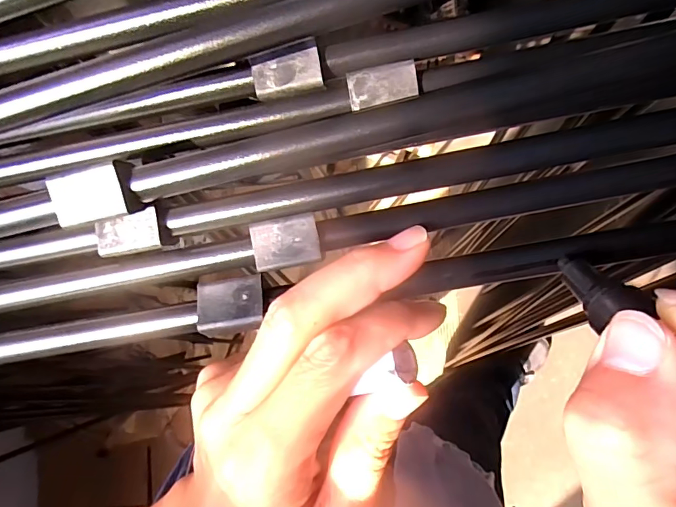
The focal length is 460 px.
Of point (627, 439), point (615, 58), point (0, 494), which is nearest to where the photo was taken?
point (627, 439)

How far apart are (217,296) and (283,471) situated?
0.053 metres

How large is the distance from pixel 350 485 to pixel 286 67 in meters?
0.127

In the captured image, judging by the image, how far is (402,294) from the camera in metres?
0.141

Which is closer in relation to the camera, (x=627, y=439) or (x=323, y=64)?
(x=627, y=439)

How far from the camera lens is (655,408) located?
84 mm

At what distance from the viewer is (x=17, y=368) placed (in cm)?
109.1

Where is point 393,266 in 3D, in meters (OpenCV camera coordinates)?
(0.016, 0.004, 0.130)

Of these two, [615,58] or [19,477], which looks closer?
[615,58]

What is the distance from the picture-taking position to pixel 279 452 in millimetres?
122

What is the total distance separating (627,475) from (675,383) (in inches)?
0.77

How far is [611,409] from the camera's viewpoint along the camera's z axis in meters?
0.086

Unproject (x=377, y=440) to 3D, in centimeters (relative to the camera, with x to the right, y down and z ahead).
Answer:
(1.2, 5.7, 14.0)

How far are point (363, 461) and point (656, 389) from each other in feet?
0.277

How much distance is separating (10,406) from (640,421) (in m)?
1.342

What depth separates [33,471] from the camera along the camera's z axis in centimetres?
101.7

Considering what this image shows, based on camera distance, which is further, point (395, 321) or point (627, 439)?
point (395, 321)

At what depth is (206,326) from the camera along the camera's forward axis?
13.7 centimetres

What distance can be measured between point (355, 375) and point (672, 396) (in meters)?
0.070

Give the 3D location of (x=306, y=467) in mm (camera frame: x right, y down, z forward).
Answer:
(-9, 59, 128)

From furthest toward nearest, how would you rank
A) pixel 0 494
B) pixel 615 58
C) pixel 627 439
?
pixel 0 494 → pixel 615 58 → pixel 627 439

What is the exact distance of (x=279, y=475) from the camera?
0.400ft

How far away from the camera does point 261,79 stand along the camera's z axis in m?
0.137
